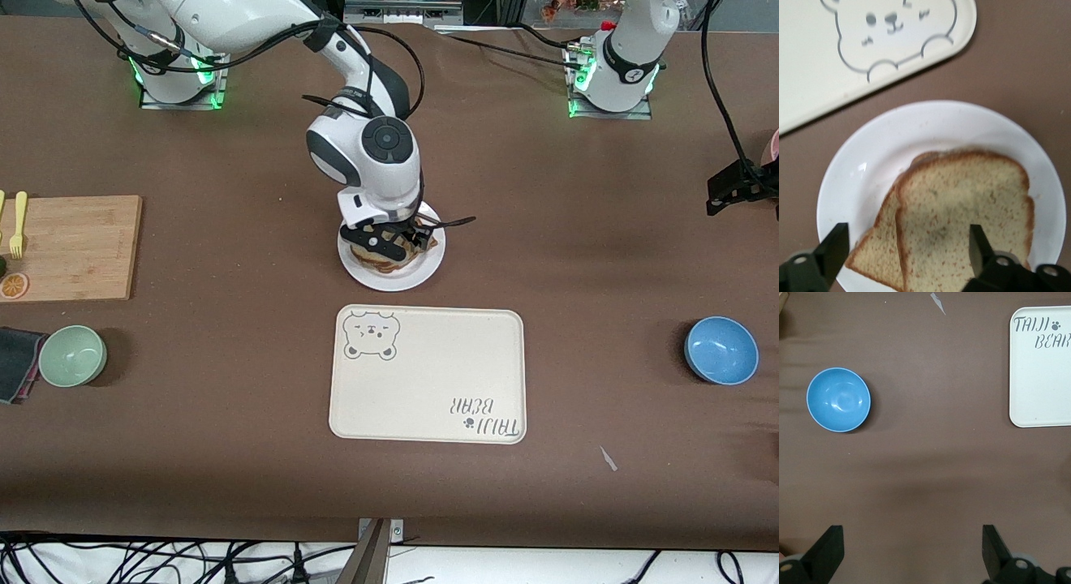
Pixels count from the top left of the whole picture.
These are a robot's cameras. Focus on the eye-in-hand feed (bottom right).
the point at (838, 400) observed depth: 535 mm
camera range to the point at (1048, 387): 541 mm
the point at (905, 563) to the point at (1048, 387) straight line: 555 mm
the point at (799, 336) observed depth: 530 mm
the point at (905, 563) z-depth: 594 mm
the point at (859, 516) camera range: 580 mm
